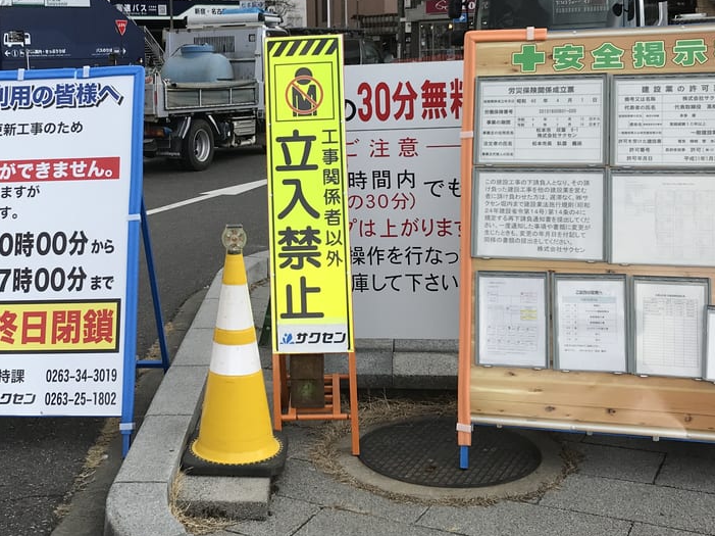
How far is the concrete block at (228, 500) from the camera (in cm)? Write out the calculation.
Endpoints: (173, 495), (271, 499)
Physical size: about 38.7 cm
Apparent size = sqrt((271 - 173)^2 + (499 - 495)^2) = 98 px
Focal length: about 930 px
Distance from the camera = focal length * physical size / apparent size = 930 * 38.7 / 98 = 367.3 cm
